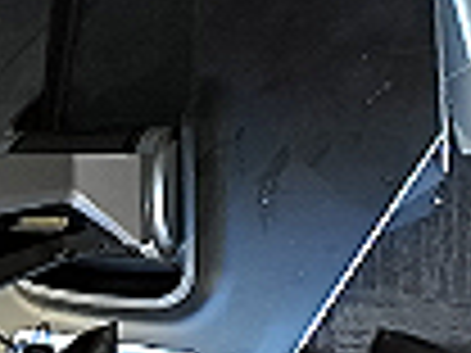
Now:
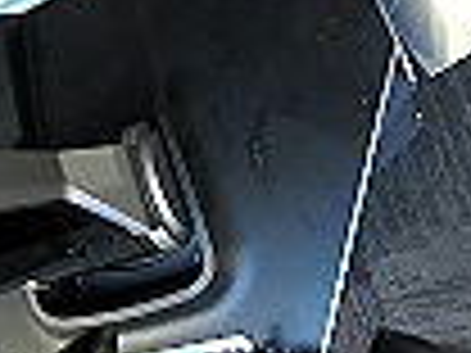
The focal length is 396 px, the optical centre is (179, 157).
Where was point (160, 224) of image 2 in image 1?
[152, 237]
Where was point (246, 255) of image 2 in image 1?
[225, 284]
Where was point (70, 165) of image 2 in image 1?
[82, 168]
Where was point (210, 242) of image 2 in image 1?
[194, 261]
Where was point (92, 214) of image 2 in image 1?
[89, 219]
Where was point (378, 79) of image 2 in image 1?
[411, 161]
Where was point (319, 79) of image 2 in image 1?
[353, 139]
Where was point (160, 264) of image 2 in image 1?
[144, 262]
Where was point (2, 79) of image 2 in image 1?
[39, 25]
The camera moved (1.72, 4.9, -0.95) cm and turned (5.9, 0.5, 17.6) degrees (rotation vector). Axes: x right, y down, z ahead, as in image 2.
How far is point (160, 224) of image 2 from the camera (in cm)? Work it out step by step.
In image 1: (152, 237)
Lens distortion: small
With the camera's turn undone = (152, 237) rotated by (-5.9, -0.5, -17.6) degrees = (180, 285)
Disparity in y = 285 − 224 = 61 px
Pixels from centre = 285 − 157 = 128 px
Depth = (focal length × move down − pixels from centre × move ahead) ÷ disparity = (396 × 4.9 − 128 × (-0.95)) ÷ 61 = (1940.4 − (-121.6)) ÷ 61 = 2062 ÷ 61 = 33.8 cm
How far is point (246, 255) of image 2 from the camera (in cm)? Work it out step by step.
In image 1: (225, 284)
Lens distortion: small
With the camera's turn undone = (225, 284) rotated by (-5.9, -0.5, -17.6) degrees = (267, 309)
Disparity in y = 309 − 255 = 54 px
Pixels from centre = 309 − 157 = 152 px
Depth = (focal length × move down − pixels from centre × move ahead) ÷ disparity = (396 × 4.9 − 152 × (-0.95)) ÷ 54 = (1940.4 − (-144.4)) ÷ 54 = 2084.8 ÷ 54 = 38.6 cm
